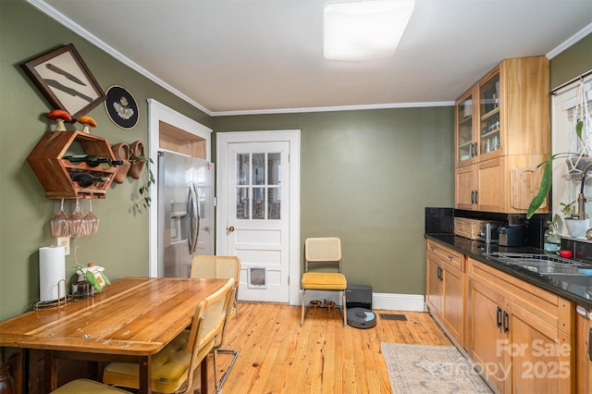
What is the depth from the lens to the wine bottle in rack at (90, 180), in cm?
153.4
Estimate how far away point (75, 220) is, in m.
1.614
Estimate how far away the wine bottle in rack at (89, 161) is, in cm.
154.7
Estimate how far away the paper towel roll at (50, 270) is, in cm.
146.4
